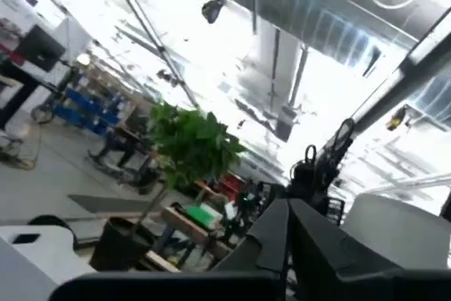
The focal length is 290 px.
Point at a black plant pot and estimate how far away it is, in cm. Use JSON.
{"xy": [121, 249], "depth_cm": 61.3}
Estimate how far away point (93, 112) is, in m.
5.059
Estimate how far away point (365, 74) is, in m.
2.534
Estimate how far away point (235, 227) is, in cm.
201.2
